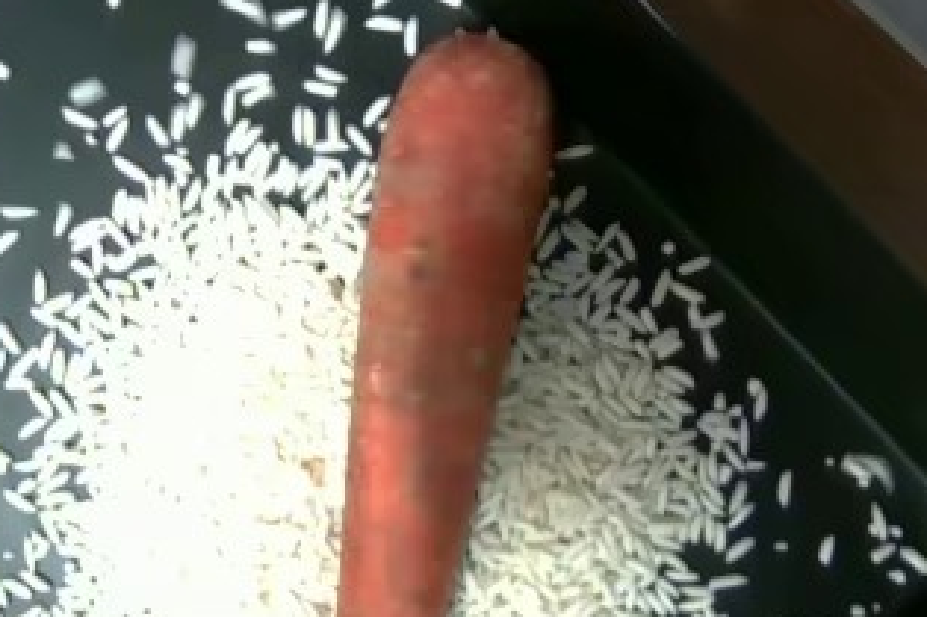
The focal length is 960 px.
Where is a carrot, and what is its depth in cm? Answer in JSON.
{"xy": [462, 172], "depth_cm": 14.6}
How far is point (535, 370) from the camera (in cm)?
17.6
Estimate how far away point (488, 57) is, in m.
0.152
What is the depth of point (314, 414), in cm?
17.7
